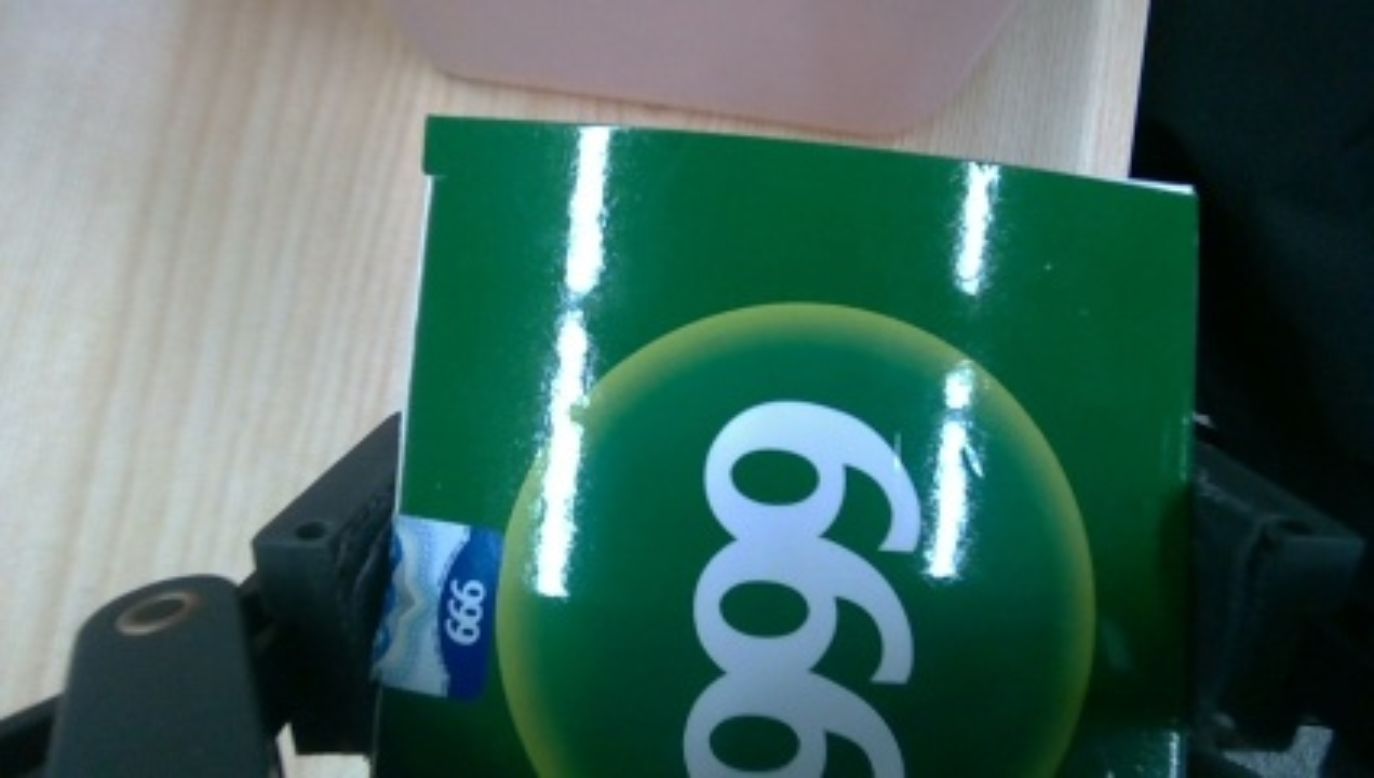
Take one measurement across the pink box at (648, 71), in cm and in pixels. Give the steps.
Physical span ≈ 13.3 cm
Endpoints: (442, 71), (970, 71)
Span in pixels = 970 − 442 = 528 px
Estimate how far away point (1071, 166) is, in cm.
18.6
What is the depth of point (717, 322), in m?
0.071
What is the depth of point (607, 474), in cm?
7.1
